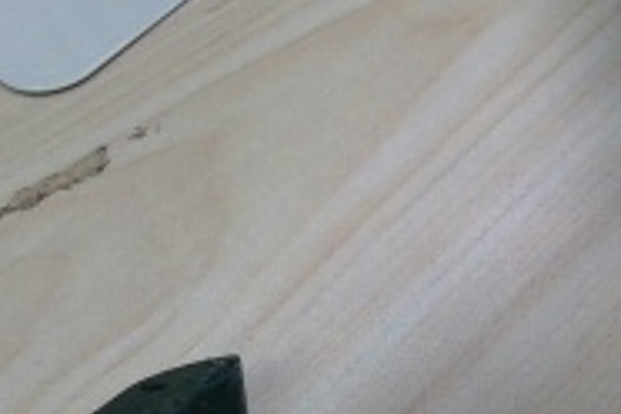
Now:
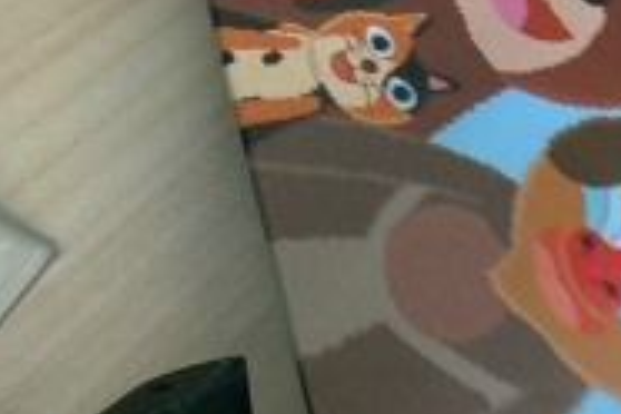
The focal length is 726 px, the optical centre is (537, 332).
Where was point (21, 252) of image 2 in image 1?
out of view
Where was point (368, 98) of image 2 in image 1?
out of view
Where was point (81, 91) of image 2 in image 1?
out of view
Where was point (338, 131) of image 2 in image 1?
out of view
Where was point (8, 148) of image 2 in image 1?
out of view
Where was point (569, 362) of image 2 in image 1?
out of view
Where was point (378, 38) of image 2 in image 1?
out of view
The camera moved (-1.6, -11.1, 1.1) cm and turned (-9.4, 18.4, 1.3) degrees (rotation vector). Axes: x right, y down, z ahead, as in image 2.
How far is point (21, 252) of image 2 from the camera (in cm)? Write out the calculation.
Same point in image 1: out of view, so can't triangulate
Estimated depth ~ 10.7 cm
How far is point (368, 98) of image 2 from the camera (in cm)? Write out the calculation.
Same point in image 1: out of view, so can't triangulate
Estimated depth ~ 9.2 cm
